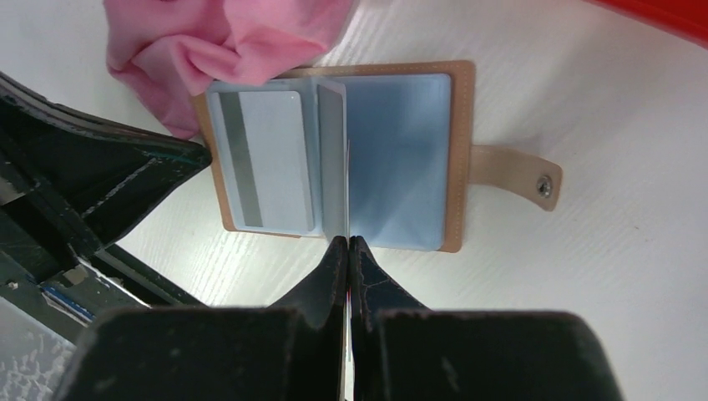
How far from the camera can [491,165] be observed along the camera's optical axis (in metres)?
0.188

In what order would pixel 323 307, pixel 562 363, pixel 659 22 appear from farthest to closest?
pixel 659 22
pixel 323 307
pixel 562 363

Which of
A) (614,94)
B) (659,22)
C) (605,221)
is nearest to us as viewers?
(659,22)

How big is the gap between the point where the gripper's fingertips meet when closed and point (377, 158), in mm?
63

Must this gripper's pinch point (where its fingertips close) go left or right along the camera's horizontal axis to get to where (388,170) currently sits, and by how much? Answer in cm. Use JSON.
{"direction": "right", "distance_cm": 2.1}

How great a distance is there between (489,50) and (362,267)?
126mm

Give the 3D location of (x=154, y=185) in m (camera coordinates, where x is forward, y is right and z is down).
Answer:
(0.204, -0.112, -0.009)

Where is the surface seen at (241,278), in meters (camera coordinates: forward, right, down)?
(0.269, -0.083, 0.057)

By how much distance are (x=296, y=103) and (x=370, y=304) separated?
139 mm

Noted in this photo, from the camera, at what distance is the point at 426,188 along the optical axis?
7.76 inches

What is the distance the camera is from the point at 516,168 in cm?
18.5

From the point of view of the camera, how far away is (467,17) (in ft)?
0.541

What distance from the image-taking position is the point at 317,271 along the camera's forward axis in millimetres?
103

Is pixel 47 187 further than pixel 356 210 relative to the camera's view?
No

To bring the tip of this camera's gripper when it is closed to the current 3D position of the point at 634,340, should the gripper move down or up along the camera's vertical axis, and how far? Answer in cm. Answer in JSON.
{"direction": "down", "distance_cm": 6.3}

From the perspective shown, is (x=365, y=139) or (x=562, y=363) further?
(x=365, y=139)

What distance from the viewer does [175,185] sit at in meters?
0.215

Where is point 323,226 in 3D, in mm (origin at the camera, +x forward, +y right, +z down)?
(223, -18, 15)

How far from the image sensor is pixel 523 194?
190mm

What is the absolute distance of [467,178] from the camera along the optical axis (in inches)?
7.63

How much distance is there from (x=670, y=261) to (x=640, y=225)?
0.026m

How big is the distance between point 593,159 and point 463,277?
0.095m

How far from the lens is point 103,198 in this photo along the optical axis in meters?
0.182

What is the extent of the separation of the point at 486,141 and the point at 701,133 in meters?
0.090

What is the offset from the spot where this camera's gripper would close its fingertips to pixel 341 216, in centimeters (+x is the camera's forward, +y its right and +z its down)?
(3.5, -0.4, -0.9)

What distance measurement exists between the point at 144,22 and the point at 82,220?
4.12 inches

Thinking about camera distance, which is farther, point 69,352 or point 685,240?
point 69,352
